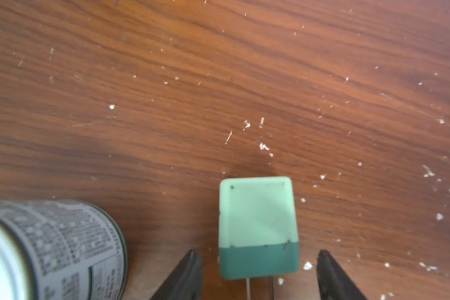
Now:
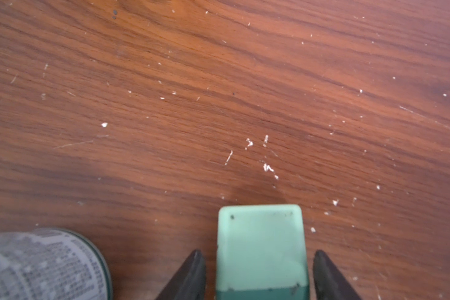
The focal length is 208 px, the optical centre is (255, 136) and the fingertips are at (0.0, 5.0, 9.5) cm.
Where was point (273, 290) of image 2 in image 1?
[268, 246]
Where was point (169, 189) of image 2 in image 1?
[175, 166]
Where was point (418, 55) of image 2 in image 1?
[398, 47]
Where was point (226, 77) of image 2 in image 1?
[225, 64]
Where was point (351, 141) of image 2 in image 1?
[338, 124]
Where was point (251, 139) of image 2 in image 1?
[248, 121]
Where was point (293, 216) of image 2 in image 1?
[284, 186]
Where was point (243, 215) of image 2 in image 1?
[241, 185]
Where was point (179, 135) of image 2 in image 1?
[182, 117]
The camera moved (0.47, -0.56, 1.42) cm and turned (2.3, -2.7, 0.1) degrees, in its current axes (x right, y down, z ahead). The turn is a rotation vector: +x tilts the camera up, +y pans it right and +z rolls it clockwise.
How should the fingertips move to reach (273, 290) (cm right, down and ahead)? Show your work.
Same point in image 1: (268, 246)
Lens distortion: small
With the camera's turn undone = (268, 246) rotated by (-2.3, 2.7, -0.1) degrees = (278, 257)
Shift in y = 257 − 290 = -33 px
Pixels from centre = 257 − 136 = 121 px
Depth = (focal length × move down − pixels from centre × move ahead) / shift = (208 × (-0.56) − 121 × 1.42) / (-33) = (-116.48 − 171.82) / (-33) = -288.3 / (-33) = 8.7 cm
Right of the camera ≈ 0.7 cm
Down from the camera ≈ 6.0 cm
From the fingertips = (right, down, depth) − fingertips = (0.7, 6.0, 8.7) − (0.0, 5.0, 9.5) = (0.7, 1.0, -0.8) cm
Between the fingers? yes
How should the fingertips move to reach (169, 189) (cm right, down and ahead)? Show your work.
Same point in image 1: (175, 166)
Lens distortion: small
With the camera's turn undone = (175, 166) rotated by (-2.3, 2.7, -0.1) degrees = (186, 174)
Shift in x = 186 − 169 = 17 px
Pixels from centre = 186 − 255 = -69 px
Depth = (focal length × move right − pixels from centre × move ahead) / shift = (208 × 0.47 − (-69) × 1.42) / 17 = (97.76 − (-97.98)) / 17 = 195.74 / 17 = 11.5 cm
Right of the camera = (x − centre x) × depth / focal length = (169 − 255) × 11.5 / 208 = -4.8 cm
Down from the camera = (y − centre y) × depth / focal length = (189 − 136) × 11.5 / 208 = 2.9 cm
From the fingertips = (right, down, depth) − fingertips = (-4.8, 2.9, 11.5) − (0.0, 5.0, 9.5) = (-4.8, -2.1, 2.0) cm
Between the fingers? no
